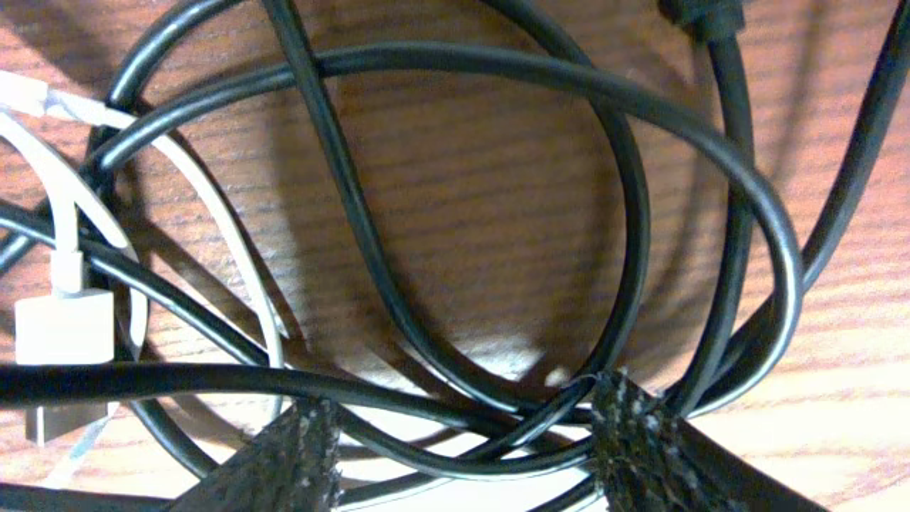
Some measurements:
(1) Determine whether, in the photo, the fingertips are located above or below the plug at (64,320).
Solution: below
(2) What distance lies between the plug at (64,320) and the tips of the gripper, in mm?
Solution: about 78 mm
